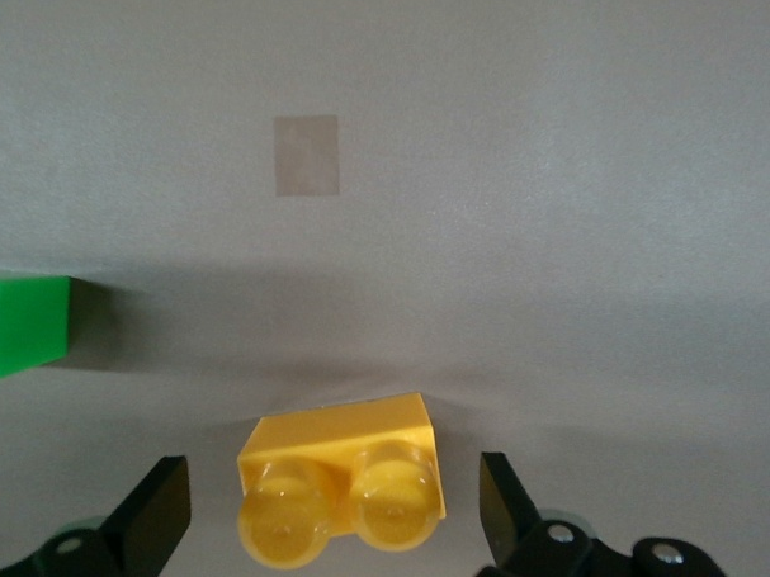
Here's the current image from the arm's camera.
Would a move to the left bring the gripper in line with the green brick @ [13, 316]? yes
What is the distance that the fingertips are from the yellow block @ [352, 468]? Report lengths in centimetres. 1.4 cm
